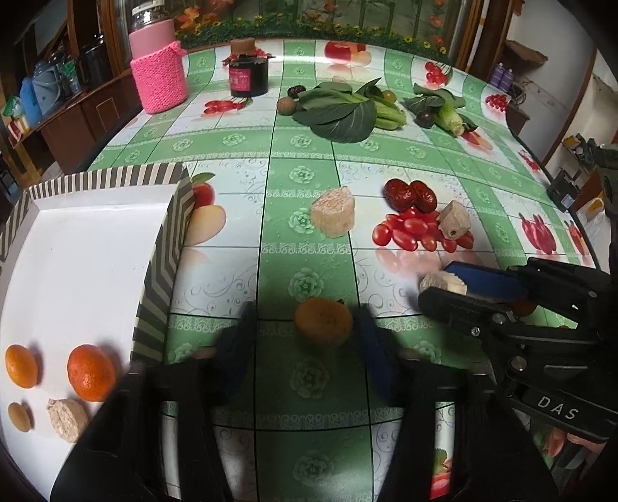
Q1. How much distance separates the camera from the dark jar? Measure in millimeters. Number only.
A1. 248

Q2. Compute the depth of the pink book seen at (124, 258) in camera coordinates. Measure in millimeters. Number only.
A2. Not visible

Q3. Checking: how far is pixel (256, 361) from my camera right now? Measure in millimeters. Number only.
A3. 112

